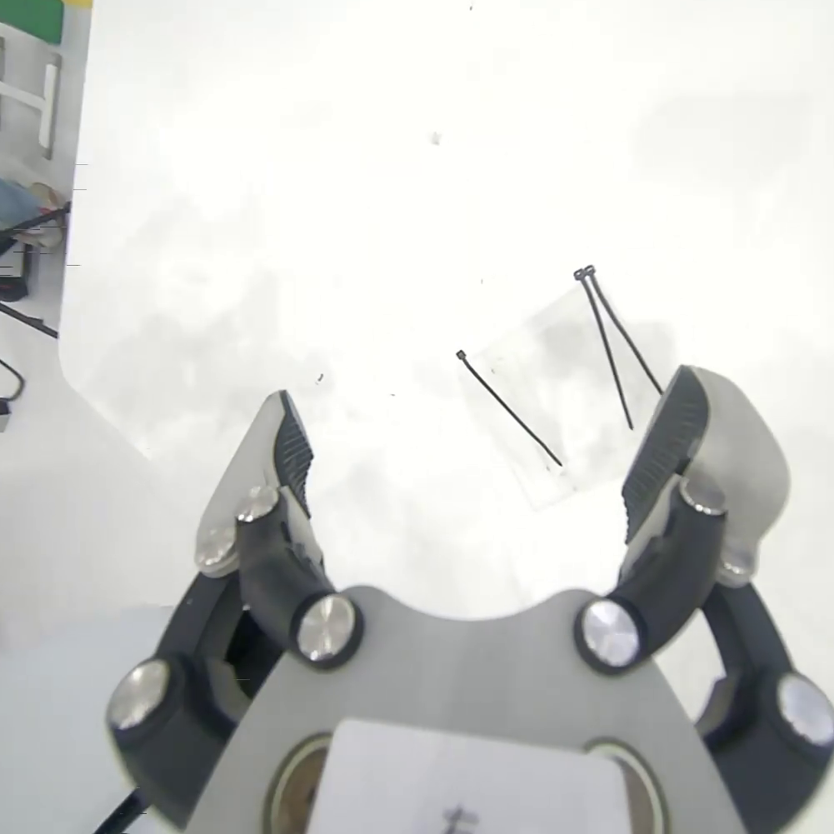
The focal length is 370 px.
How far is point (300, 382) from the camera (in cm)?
32.4
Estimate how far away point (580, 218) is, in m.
0.22
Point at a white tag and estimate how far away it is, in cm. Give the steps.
Position in the image: (386, 778)
Edge pixels: (322, 777), (622, 777)
Apparent size = 622 - 322 = 300 px
Real size ≈ 3.6 cm
Distance = focal length * real size / apparent size = 370 * 3.6 / 300 = 4.4 cm
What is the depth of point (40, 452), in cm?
215.5
